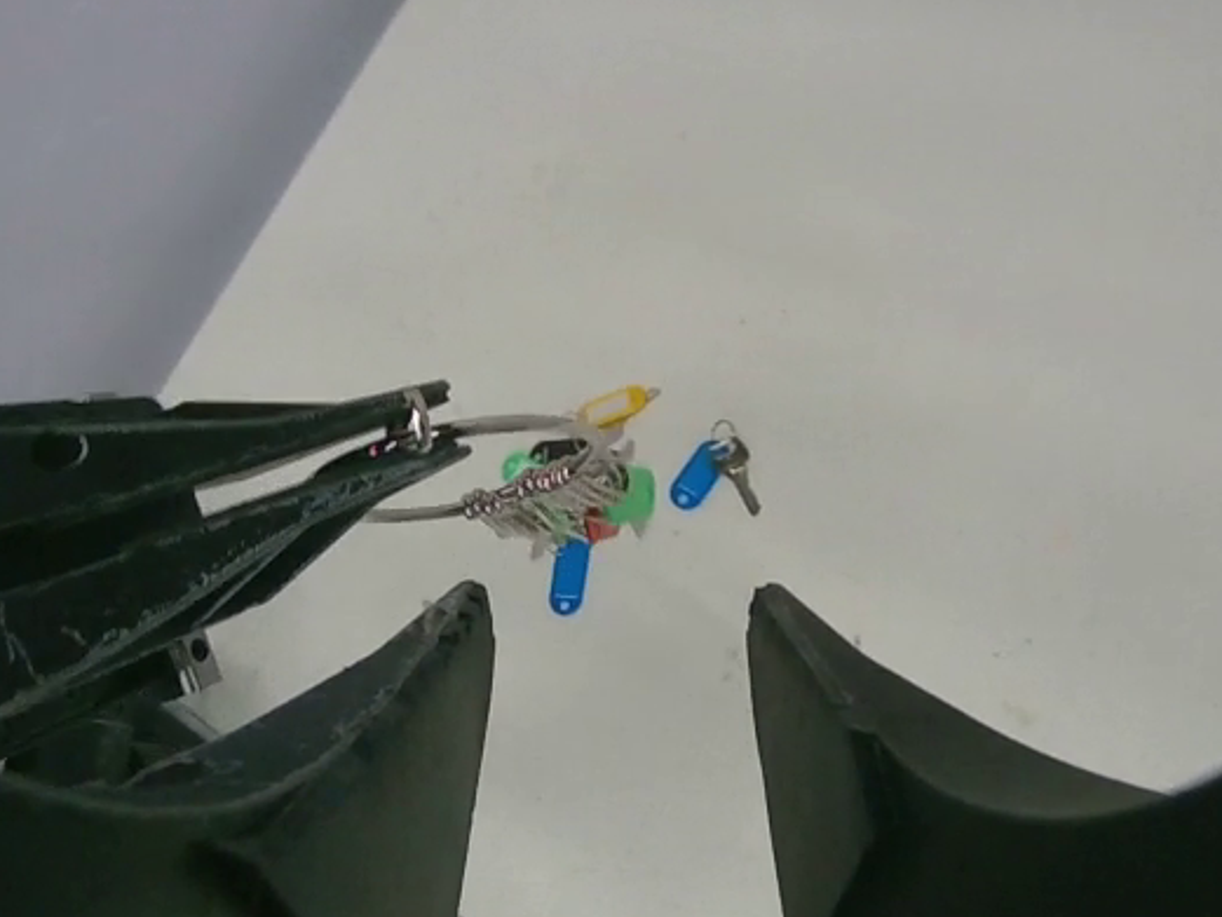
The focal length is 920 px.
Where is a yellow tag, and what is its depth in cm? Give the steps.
Location: (608, 411)
Endpoints: (585, 421), (658, 390)
Size in pixels = √((658 - 585)² + (421 - 390)²) = 79 px
Real size ≈ 5.2 cm
Distance = focal length × real size / size in pixels = 920 × 5.2 / 79 = 60.6 cm
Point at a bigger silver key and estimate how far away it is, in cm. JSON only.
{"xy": [732, 458], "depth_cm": 55.4}
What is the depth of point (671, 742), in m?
0.510
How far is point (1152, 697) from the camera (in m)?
0.434
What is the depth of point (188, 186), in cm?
78.9
